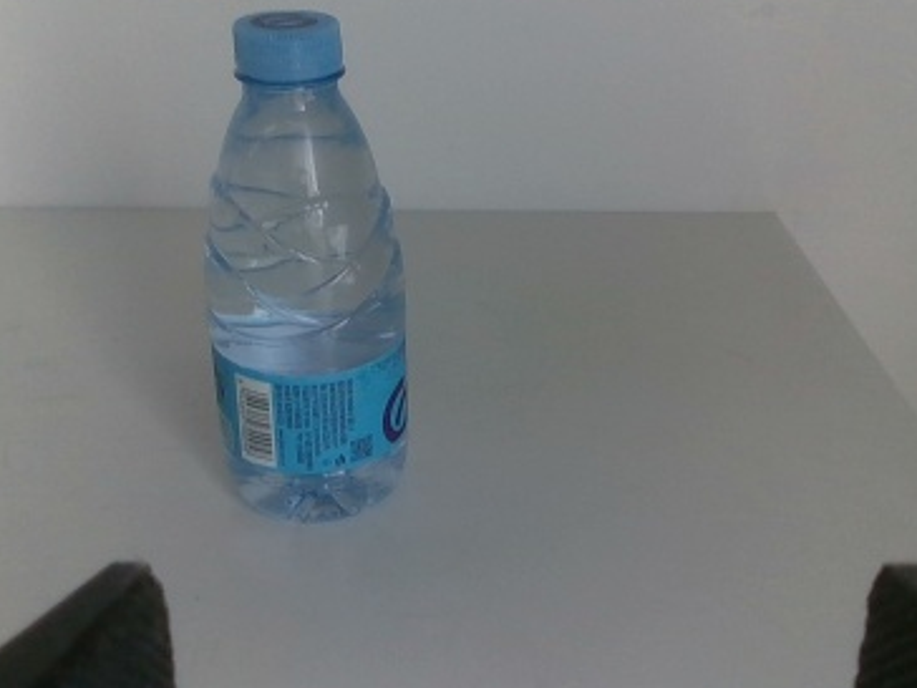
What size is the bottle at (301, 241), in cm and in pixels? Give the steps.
Physical size: about 16.7 cm
Endpoints: (287, 14), (319, 519)
Size in pixels = sqrt((319 - 287)^2 + (519 - 14)^2) = 506 px
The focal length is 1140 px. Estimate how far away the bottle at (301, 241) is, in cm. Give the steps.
Distance = focal length * physical size / size in pixels = 1140 * 16.7 / 506 = 37.6 cm
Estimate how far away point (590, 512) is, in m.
0.423
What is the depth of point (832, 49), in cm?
63.3
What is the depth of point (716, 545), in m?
0.409
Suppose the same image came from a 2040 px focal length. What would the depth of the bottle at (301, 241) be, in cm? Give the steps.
Distance = focal length * physical size / size in pixels = 2040 * 16.7 / 506 = 67.3 cm
